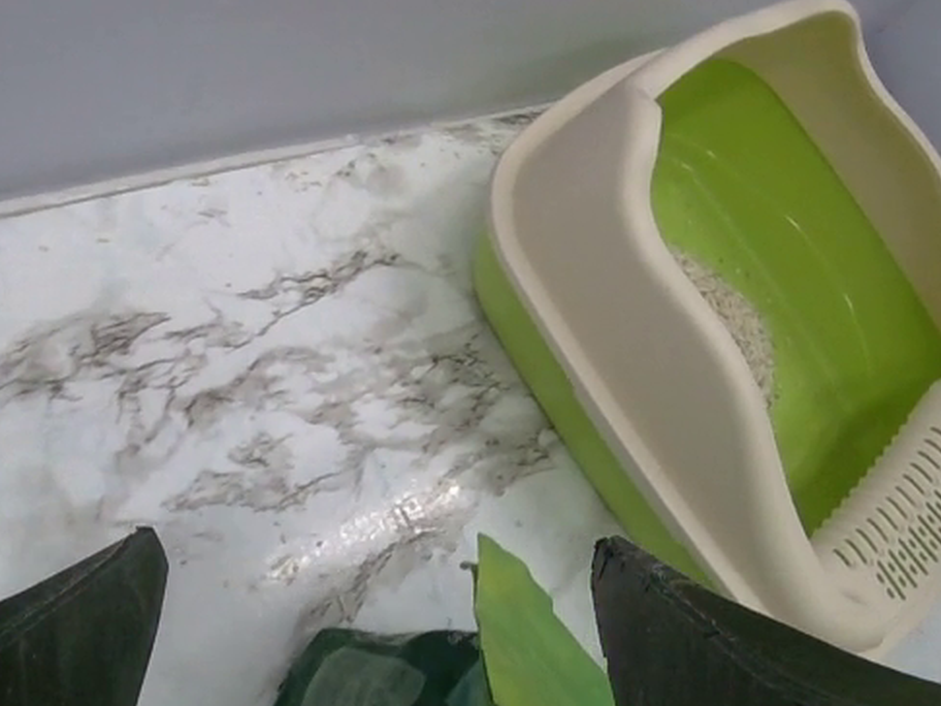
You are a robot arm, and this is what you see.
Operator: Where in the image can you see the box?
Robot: 633,353
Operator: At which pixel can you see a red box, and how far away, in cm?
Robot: I don't see any red box in this image.
